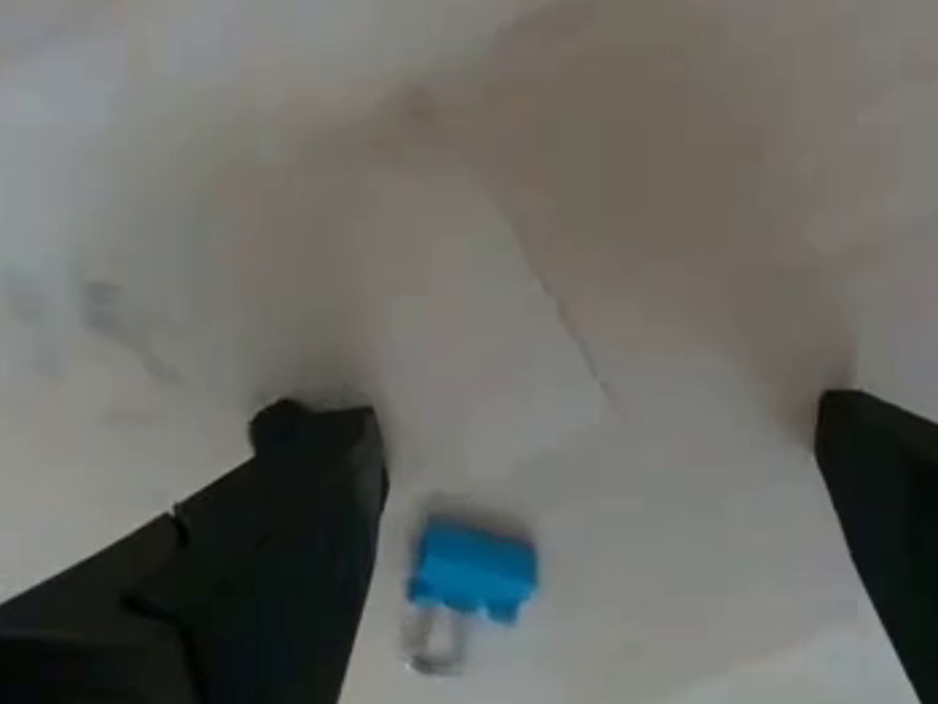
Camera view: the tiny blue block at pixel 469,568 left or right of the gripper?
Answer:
Left, judging by the image.
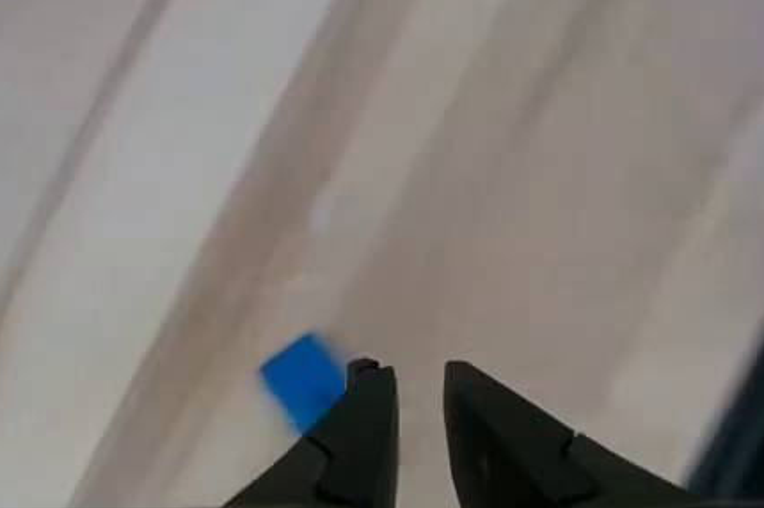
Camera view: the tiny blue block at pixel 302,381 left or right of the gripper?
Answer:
Left, judging by the image.
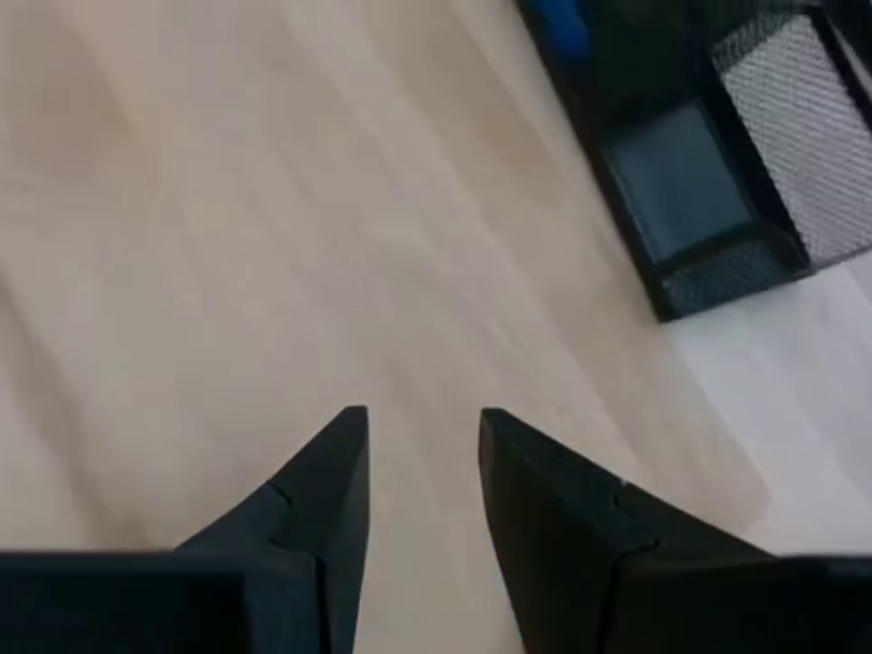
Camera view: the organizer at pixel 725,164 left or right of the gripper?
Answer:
Right, judging by the image.
